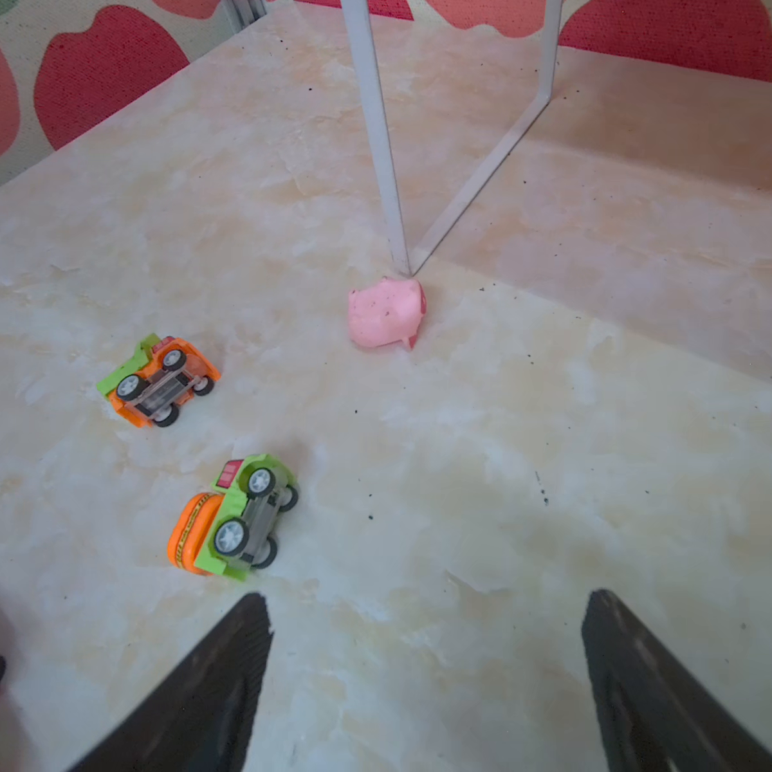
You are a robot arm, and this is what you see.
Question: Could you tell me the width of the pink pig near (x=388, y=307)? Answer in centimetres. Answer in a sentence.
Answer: A grasp on the pink pig near (x=388, y=307) requires a jaw opening of about 4.0 cm.

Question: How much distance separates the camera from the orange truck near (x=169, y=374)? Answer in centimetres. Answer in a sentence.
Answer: The orange truck near (x=169, y=374) is at a depth of 22.4 cm.

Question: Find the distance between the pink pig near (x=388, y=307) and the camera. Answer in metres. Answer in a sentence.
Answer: In this image, the depth of the pink pig near (x=388, y=307) is roughly 0.221 m.

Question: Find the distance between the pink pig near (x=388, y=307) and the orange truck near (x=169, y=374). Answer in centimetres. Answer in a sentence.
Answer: Going straight from the pink pig near (x=388, y=307) to the orange truck near (x=169, y=374) covers 11.8 cm.

